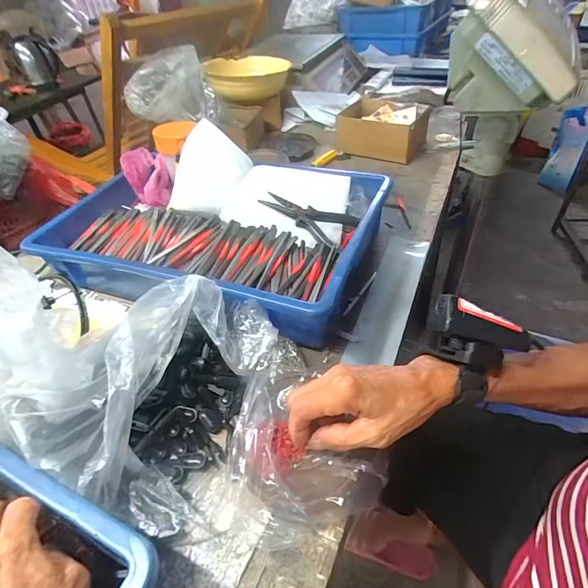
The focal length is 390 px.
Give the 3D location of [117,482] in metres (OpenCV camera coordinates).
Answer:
(-0.141, 0.151, 0.309)

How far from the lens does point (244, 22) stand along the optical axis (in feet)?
3.610

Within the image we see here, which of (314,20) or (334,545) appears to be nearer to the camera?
(334,545)

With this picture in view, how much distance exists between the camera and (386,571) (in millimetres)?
780

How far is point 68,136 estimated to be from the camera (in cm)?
219.4

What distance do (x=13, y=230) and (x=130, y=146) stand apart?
0.379 meters

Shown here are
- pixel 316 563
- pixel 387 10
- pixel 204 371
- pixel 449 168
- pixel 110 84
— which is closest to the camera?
pixel 316 563

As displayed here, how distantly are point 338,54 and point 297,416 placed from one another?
1.077 meters

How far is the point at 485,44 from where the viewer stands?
437 mm

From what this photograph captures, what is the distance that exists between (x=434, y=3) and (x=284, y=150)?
2.632ft

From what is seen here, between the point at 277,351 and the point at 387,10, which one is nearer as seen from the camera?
the point at 277,351

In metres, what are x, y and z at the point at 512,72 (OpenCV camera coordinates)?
(0.249, -0.253, 0.440)

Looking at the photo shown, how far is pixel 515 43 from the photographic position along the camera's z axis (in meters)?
0.413

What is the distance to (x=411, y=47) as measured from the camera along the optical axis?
1203 mm

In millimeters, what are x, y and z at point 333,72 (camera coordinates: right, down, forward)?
(101, -572, 994)

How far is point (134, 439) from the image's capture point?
34.4 centimetres

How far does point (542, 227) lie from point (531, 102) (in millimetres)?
1370

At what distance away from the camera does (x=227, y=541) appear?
299 millimetres

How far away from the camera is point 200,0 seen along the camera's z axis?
1241mm

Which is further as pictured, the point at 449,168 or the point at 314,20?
the point at 314,20

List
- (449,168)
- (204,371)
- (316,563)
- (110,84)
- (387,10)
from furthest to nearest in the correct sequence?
(387,10)
(110,84)
(449,168)
(204,371)
(316,563)

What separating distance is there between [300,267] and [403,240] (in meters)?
0.182

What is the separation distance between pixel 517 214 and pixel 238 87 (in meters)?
1.372
